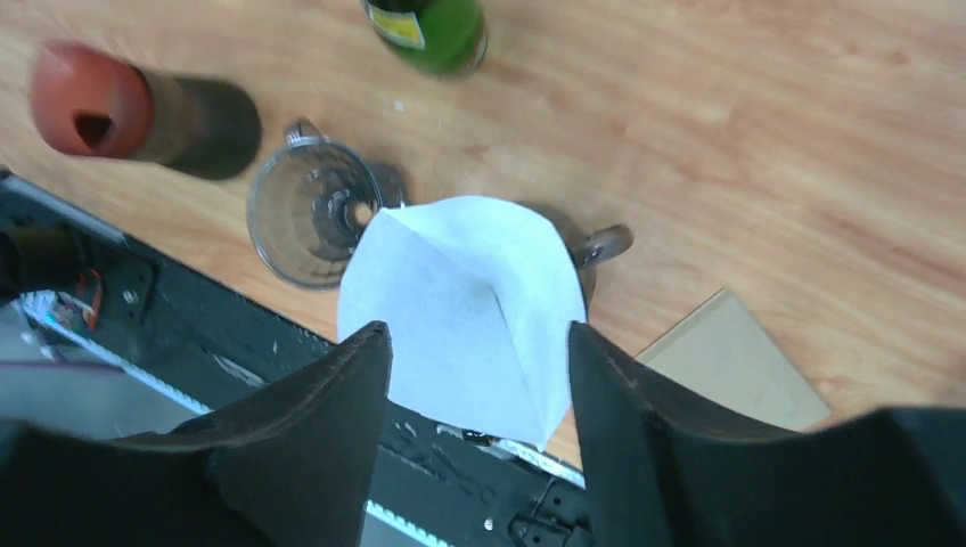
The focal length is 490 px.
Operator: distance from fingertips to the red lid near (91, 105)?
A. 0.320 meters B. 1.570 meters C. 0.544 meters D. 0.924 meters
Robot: A. 0.320 meters
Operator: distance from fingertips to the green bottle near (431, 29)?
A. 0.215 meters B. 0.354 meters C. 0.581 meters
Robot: A. 0.215 meters
